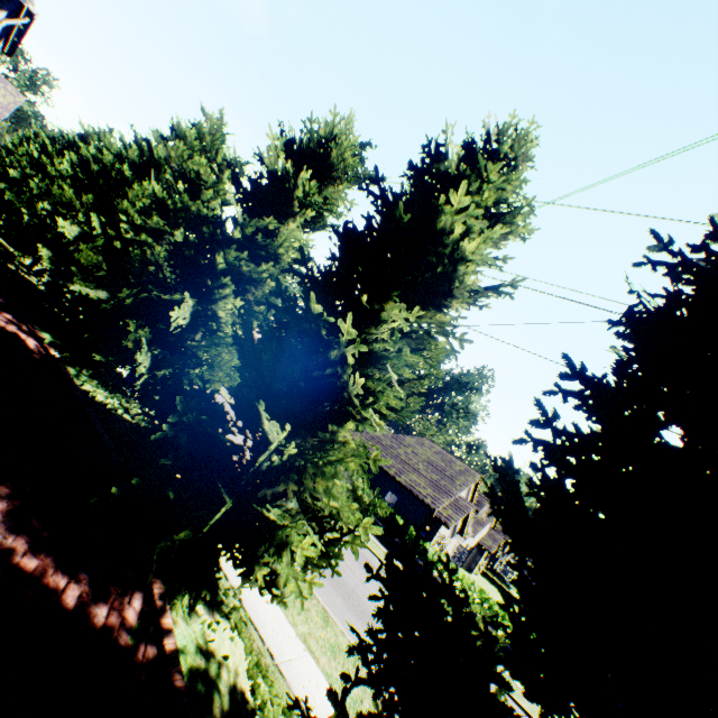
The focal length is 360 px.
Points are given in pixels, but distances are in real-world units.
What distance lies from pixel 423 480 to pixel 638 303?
931 inches

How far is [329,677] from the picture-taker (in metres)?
7.04

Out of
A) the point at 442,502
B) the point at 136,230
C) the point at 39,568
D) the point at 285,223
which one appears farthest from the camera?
the point at 442,502

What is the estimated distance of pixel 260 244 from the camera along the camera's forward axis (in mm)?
9539

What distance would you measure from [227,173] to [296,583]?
47.7 ft

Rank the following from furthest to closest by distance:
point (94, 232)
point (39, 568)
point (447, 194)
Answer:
point (94, 232), point (447, 194), point (39, 568)

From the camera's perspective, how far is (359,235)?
21.9ft

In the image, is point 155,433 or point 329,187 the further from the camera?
point 329,187

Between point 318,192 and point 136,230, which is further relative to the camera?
point 136,230

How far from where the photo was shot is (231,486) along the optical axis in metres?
6.46

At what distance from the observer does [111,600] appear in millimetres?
4211

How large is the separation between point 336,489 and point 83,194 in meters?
23.1

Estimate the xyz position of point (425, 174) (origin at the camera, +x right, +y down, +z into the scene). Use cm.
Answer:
(140, -388, 755)

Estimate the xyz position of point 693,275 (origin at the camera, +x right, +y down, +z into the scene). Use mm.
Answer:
(4693, -1171, 5031)

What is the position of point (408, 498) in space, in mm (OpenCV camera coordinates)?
(3494, 9775, 25125)

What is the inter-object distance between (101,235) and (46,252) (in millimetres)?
2173

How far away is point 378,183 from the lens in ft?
22.9

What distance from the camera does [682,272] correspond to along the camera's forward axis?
4.97m

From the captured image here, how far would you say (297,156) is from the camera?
10367 mm

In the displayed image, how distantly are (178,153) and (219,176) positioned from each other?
3.22 m

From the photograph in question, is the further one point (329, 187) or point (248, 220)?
point (329, 187)

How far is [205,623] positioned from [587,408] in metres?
5.57

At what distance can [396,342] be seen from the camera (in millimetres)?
5801
